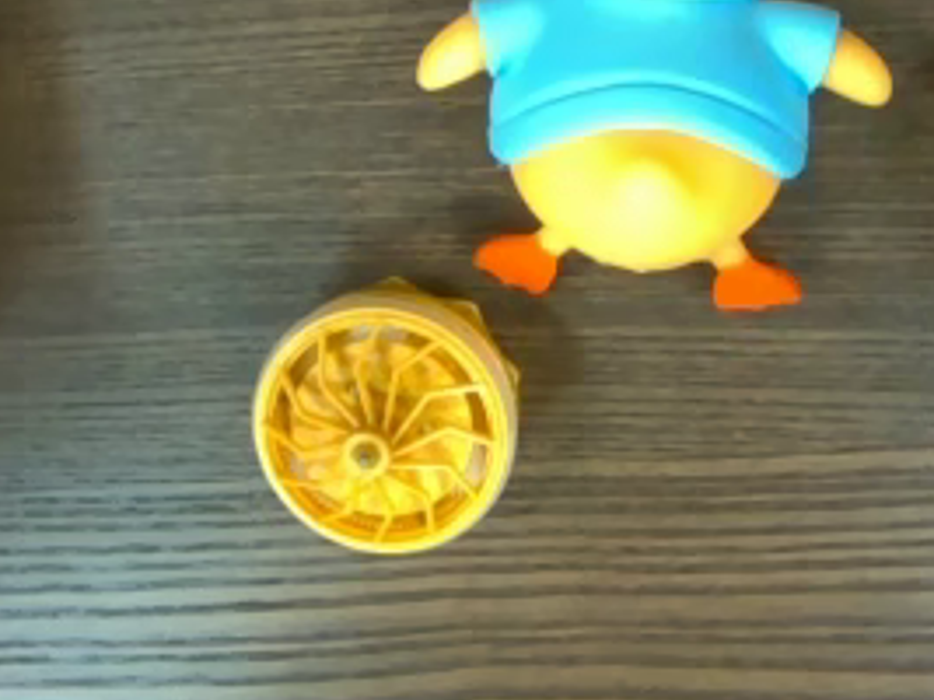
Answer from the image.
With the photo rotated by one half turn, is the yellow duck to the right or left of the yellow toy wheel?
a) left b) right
a

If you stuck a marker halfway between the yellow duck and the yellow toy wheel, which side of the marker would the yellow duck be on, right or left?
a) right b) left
a

